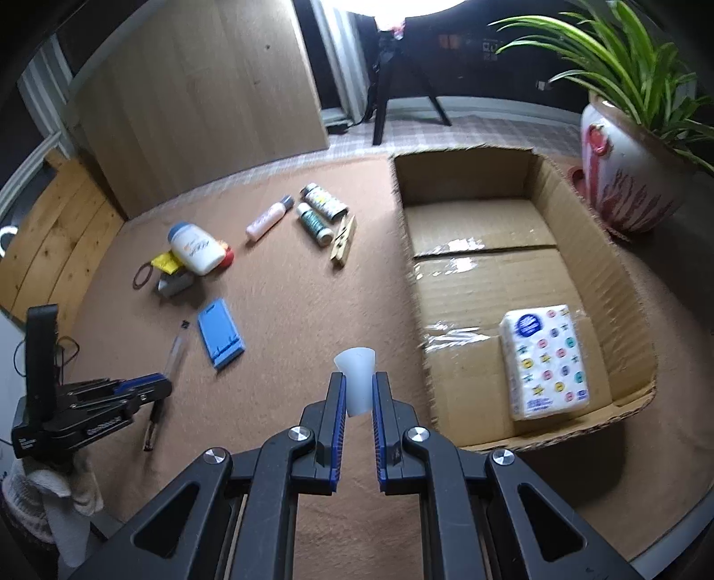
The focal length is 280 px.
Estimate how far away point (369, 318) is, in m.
0.227
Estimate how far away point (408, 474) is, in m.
0.067
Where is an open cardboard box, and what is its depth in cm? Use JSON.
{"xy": [469, 188], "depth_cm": 25.5}
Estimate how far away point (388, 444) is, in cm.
7.6
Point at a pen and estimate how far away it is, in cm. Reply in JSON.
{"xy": [175, 355], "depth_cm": 25.1}
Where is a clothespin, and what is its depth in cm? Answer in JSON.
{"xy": [344, 241], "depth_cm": 25.9}
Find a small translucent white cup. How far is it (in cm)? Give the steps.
Location: (356, 364)
Opposite edges: (352, 348), (368, 412)
Size in pixels = √((368 - 352)² + (412 - 348)²) = 66 px
Physical size ≈ 3.2 cm
Distance = focal length · physical size / size in pixels = 280 · 3.2 / 66 = 13.6 cm
